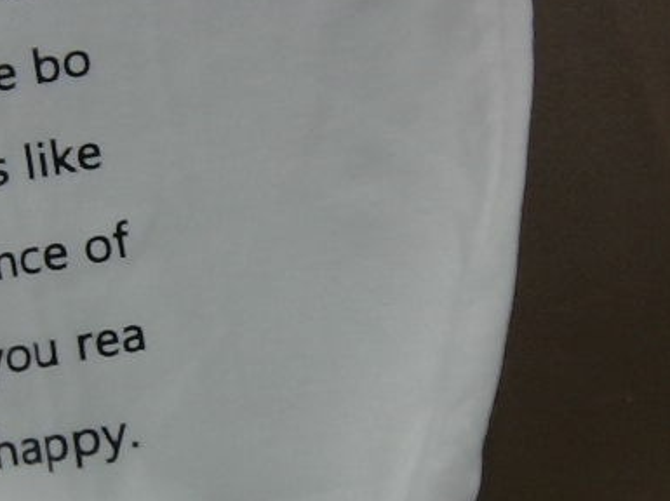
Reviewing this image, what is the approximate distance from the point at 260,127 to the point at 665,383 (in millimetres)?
110

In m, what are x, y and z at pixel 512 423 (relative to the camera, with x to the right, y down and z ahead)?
(0.041, 0.040, 0.184)

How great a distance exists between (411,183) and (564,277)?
0.135 feet

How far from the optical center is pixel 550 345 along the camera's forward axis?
0.608 ft

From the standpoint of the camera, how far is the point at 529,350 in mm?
185

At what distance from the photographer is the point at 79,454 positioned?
18.8cm

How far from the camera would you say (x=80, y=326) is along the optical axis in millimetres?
190

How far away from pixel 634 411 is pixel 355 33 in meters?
0.11

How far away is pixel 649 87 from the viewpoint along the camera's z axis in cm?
18.9

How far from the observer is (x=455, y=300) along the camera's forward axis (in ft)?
0.61

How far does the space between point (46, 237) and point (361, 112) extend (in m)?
0.08

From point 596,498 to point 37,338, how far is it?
0.444 feet

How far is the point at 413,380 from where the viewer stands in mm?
185

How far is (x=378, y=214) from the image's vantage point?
0.619ft

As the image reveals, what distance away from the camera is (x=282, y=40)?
193 millimetres

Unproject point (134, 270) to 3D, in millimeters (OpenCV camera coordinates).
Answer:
(-48, 5, 190)

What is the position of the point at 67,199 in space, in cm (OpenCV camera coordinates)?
(-6.4, -1.2, 19.2)

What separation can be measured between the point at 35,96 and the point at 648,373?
0.16 m
